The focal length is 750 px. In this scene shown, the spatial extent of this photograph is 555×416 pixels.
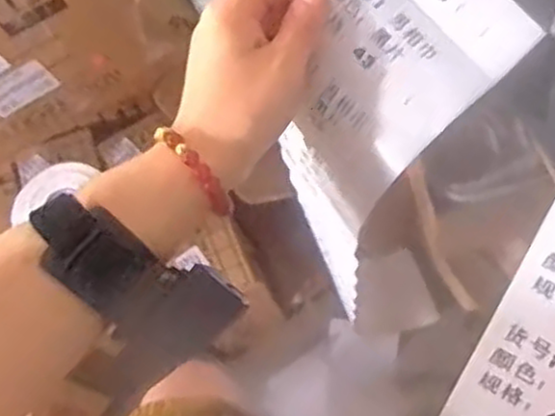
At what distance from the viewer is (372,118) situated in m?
0.386

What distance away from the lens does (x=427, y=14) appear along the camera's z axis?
1.237 feet

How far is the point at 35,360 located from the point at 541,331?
0.223 metres

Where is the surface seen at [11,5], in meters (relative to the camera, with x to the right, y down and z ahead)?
(-0.246, -0.192, 0.748)

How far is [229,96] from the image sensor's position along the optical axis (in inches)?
14.19

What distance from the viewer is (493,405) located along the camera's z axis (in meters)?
0.318

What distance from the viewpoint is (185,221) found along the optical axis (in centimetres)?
36.9

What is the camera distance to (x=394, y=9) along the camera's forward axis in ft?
1.262

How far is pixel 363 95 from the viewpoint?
387 millimetres

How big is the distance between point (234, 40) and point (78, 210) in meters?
0.106

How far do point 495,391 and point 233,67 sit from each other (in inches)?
7.44

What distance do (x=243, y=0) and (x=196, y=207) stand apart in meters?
0.104

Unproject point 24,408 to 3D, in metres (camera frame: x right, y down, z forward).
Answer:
(-0.114, 0.092, 0.364)

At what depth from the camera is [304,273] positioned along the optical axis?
3.619 ft

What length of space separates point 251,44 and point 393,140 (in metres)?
0.085

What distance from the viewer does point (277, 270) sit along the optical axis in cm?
111.0

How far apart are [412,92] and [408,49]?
0.075ft

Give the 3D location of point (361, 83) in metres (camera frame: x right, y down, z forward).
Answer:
(0.045, -0.065, 0.387)
